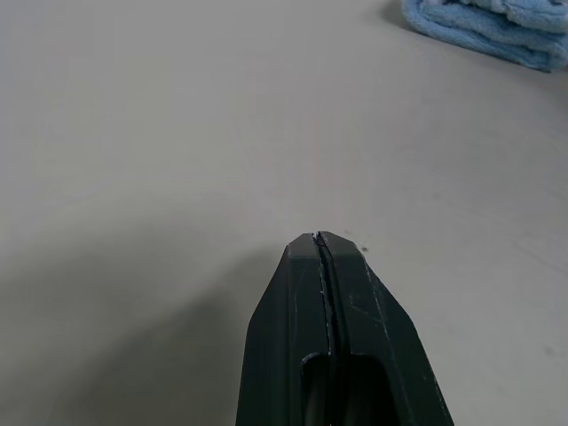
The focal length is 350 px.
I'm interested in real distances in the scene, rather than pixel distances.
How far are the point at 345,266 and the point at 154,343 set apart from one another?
0.057 metres

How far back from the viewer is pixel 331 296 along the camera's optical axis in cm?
6.7

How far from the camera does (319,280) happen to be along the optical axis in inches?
2.79

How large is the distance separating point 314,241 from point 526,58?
33.1 cm

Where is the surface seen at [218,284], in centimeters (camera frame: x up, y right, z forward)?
(-2.2, -2.0, 10.8)

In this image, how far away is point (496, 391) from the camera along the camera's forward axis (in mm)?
100

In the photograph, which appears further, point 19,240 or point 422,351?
point 19,240

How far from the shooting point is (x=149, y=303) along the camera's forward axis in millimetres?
102

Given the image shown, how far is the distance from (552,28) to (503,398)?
31.3cm

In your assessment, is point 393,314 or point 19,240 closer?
point 393,314

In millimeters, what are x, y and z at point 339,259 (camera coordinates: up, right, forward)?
(-10, 12, 75)

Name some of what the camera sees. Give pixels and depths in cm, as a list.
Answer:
- towel [497,26]: 30.2 cm

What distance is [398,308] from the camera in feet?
0.215

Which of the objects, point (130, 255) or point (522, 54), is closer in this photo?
point (130, 255)

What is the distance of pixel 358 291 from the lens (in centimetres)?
6.7

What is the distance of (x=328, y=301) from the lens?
0.067 m

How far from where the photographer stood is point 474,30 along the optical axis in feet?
1.029

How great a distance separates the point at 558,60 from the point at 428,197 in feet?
0.841
